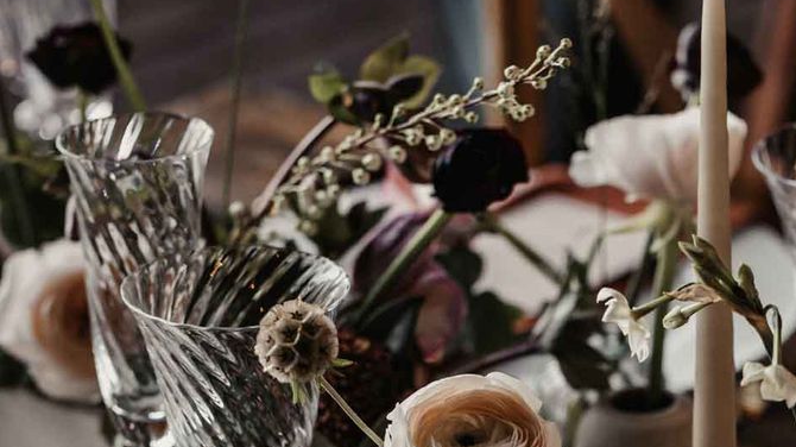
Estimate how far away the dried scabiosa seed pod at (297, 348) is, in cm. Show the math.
Edges: (296, 299), (296, 388)
Real size ≈ 3.3 cm
Apparent size = 388 − 299 = 89 px
Focal length ≈ 3110 px
Distance from the camera = focal length × real size / apparent size = 3110 × 3.3 / 89 = 115.3 cm
